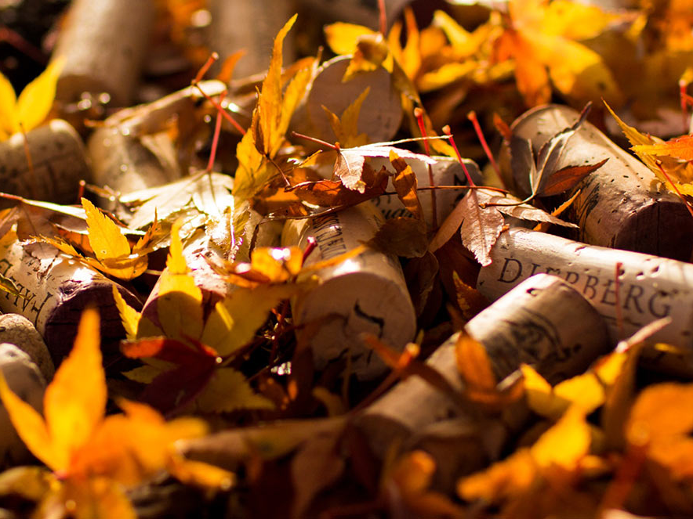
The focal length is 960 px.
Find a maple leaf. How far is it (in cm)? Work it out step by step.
Location: (195, 340)
Edge pixels: (179, 225), (195, 408)
Size in pixels = √((195 − 179)² + (408 − 225)²) = 184 px
True size ≈ 2.8 cm
Distance from the camera = focal length × true size ÷ size in pixels = 960 × 2.8 ÷ 184 = 14.6 cm
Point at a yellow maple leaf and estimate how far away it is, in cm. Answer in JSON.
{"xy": [5, 97], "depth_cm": 21.8}
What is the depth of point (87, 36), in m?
0.266
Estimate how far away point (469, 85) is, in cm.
22.1
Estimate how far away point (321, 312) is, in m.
0.150
